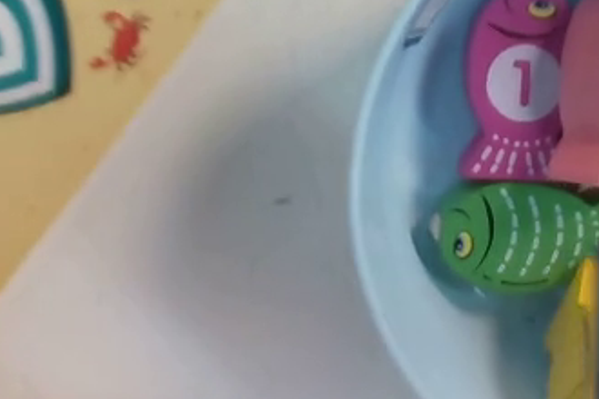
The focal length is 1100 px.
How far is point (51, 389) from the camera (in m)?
0.23
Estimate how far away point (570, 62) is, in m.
0.21
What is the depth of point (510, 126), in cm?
21.3
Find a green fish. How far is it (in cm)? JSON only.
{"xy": [514, 236], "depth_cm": 20.7}
